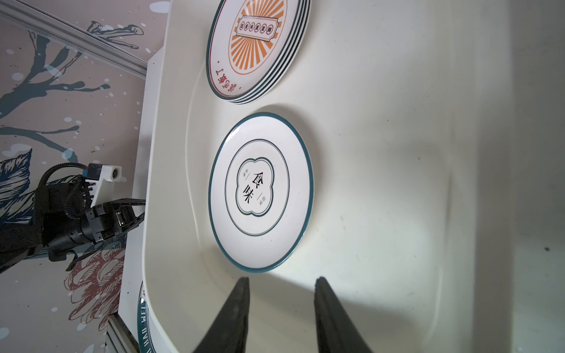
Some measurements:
> Given the point at x=237, y=300 and the plastic bin @ x=159, y=153, return the one farther from the camera.
The farther one is the plastic bin @ x=159, y=153.
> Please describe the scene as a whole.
A large white bin fills most of the view and holds a blue-rimmed white plate beside a stack of round items decorated in orange. Two dark gripper fingers extend from the lower edge. To the left, outside the bin, there is a black mechanical device in front of a surface patterned with branches.
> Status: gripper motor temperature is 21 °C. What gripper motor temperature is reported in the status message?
21 °C
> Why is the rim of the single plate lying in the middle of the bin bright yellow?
The rim of that plate is blue, not yellow.
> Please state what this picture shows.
The picture shows a white bin containing a round white plate with a blue rim and a stack of round items with an orange design, with dark gripper fingers at the lower edge.
> Compute the depth of the point at x=438, y=214 in camera coordinates. Give it in cm.
The camera is 14.5 cm from the point at x=438, y=214.
